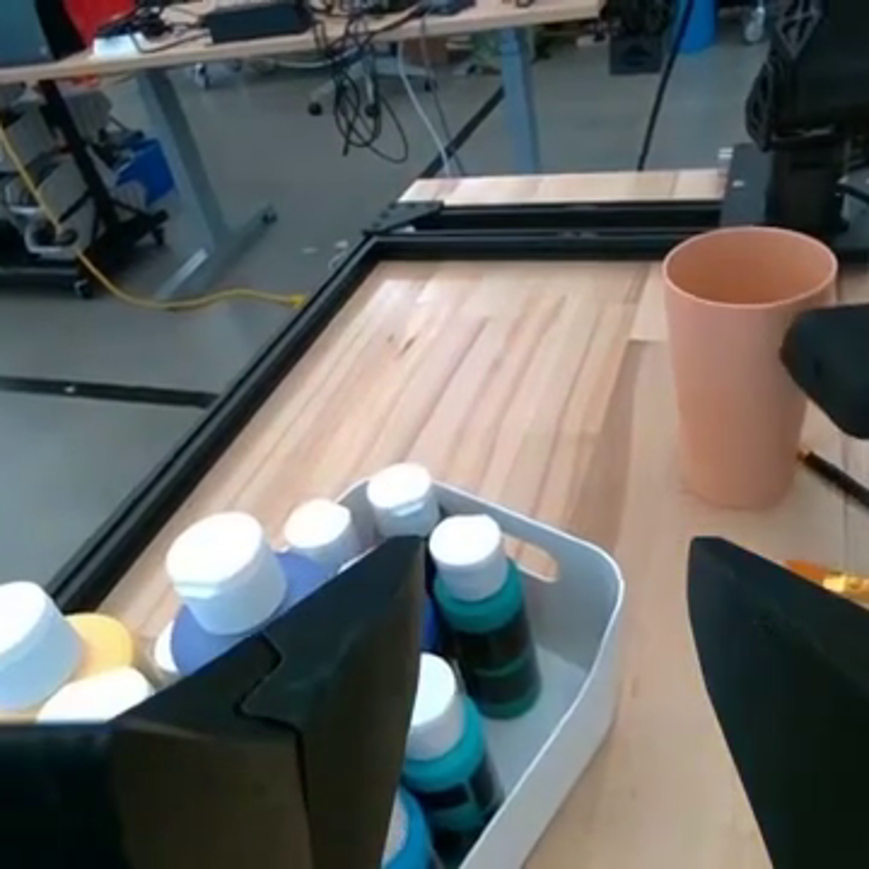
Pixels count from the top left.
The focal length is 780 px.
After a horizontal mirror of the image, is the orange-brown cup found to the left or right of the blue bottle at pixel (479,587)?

left

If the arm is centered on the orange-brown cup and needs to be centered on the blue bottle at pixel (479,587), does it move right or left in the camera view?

left

